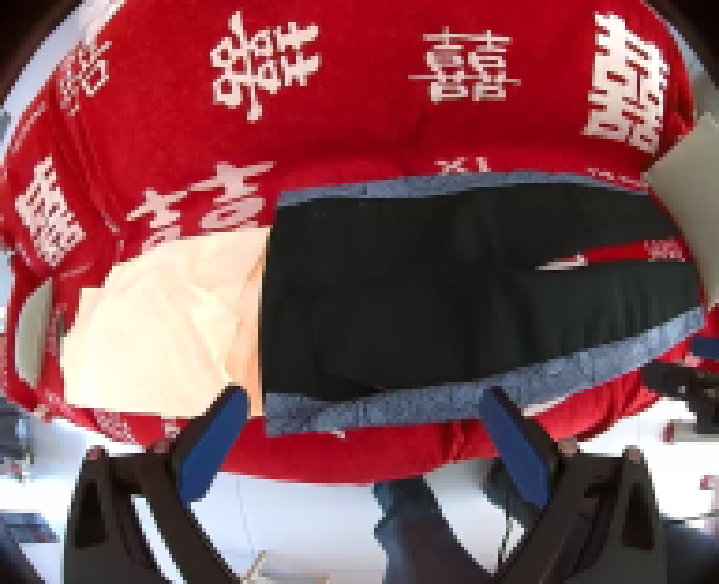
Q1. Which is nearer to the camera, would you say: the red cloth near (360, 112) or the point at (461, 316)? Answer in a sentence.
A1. In the comparison between the red cloth near (360, 112) and the point at (461, 316), the closer to the camera is the point at (461, 316).

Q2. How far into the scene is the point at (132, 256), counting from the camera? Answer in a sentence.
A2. The distance from the camera to the point at (132, 256) is 45.2 cm.

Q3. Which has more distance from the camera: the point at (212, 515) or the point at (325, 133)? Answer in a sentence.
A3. Of the point at (325, 133) and the point at (212, 515), the more distant from the viewpoint is the point at (212, 515).

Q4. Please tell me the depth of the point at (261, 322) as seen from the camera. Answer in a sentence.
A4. The distance from the camera to the point at (261, 322) is 30.4 cm.

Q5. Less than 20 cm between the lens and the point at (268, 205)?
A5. No.

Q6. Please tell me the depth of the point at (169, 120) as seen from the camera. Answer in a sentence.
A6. Relative to the camera, the point at (169, 120) sits at a depth of 31.8 cm.

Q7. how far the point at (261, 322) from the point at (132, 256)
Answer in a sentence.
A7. As the crow flies, the point at (261, 322) to the point at (132, 256) is 43.9 cm.

